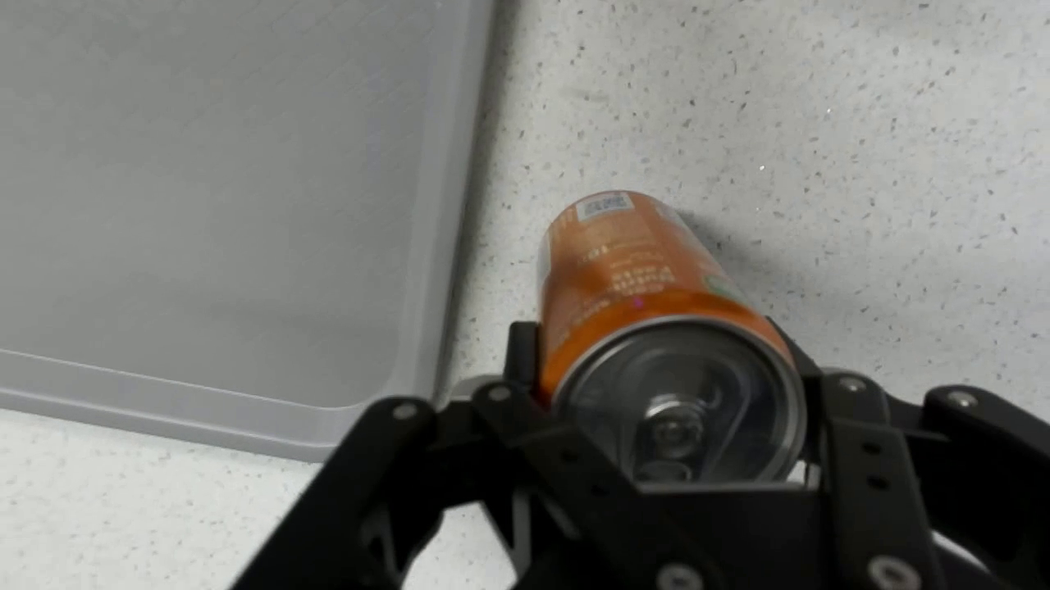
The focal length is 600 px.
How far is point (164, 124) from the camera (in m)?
0.229
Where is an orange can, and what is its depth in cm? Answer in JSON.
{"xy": [668, 374], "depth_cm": 13.2}
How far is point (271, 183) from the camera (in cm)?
23.7
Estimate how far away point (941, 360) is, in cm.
26.2
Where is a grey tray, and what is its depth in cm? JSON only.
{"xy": [235, 132], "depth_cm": 22.9}
